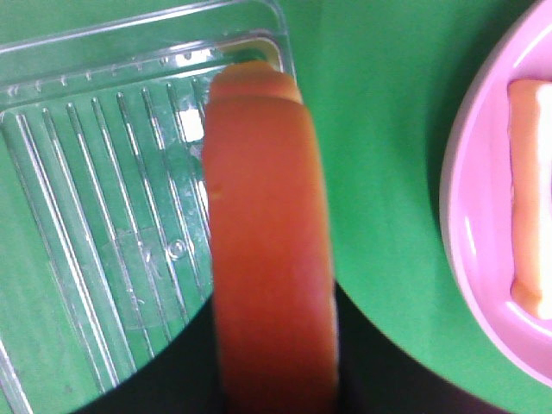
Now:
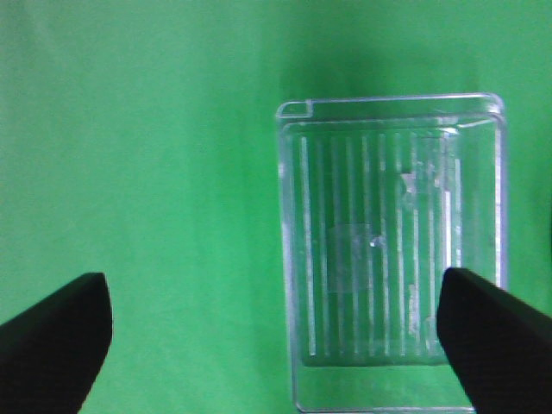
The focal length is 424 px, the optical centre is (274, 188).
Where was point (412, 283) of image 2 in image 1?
hidden
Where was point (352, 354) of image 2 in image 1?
hidden
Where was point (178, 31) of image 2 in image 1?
out of view
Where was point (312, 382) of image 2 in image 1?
out of view
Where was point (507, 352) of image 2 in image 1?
on the gripper
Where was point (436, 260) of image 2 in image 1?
hidden
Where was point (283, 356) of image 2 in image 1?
out of view
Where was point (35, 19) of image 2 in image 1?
out of view
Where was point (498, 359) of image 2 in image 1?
on the gripper
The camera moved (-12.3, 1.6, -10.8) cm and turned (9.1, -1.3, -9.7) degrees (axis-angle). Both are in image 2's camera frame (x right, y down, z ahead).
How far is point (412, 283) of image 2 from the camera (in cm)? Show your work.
In image 1: hidden, so can't triangulate
Depth by eye ≈ 31.1 cm
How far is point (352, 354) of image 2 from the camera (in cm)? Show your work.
In image 1: hidden, so can't triangulate
Depth by eye ≈ 31.6 cm
